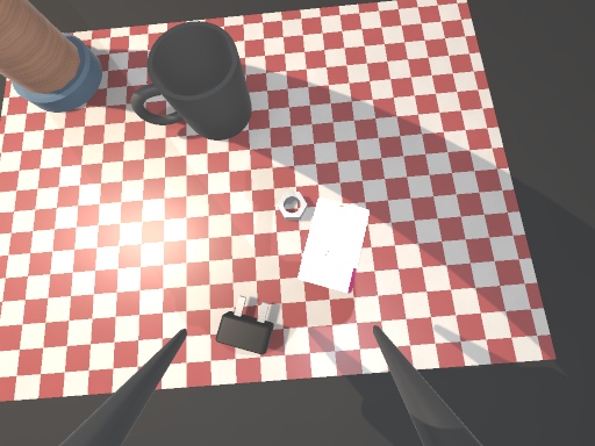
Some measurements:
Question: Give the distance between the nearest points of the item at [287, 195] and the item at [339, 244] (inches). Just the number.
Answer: 0.3

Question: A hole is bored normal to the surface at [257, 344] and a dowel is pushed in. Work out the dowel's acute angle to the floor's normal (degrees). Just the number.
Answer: 2

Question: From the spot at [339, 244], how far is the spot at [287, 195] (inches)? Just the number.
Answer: 2.8

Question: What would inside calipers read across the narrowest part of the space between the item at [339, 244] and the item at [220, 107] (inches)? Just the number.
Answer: 4.5

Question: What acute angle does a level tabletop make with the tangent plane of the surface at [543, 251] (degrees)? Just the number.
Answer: 0

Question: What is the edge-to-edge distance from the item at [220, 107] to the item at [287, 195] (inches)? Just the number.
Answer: 3.4

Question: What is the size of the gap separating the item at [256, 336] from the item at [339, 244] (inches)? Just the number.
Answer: 1.4

